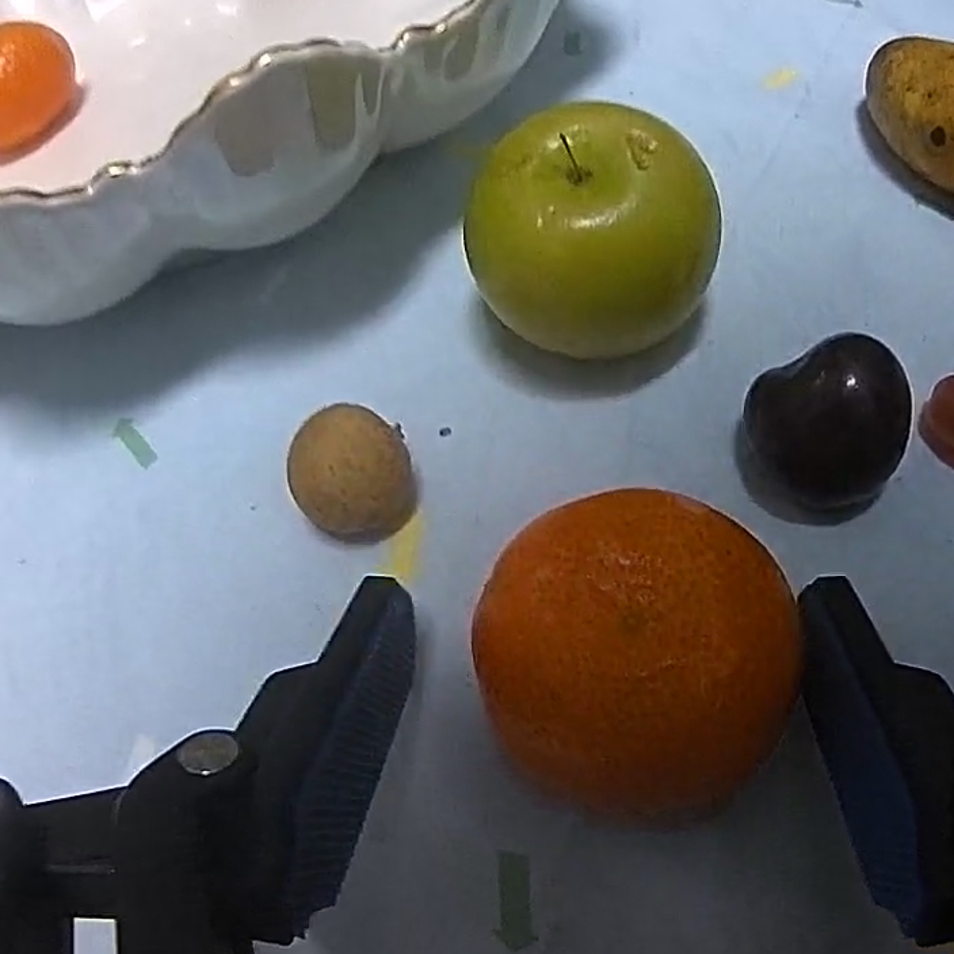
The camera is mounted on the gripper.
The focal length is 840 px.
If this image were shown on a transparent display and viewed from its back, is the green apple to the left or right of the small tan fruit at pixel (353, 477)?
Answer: left
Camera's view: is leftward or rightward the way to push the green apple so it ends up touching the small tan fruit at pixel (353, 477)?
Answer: leftward
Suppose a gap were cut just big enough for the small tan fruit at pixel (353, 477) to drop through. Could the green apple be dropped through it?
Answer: no
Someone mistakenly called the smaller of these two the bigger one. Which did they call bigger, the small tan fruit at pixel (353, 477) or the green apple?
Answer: the small tan fruit
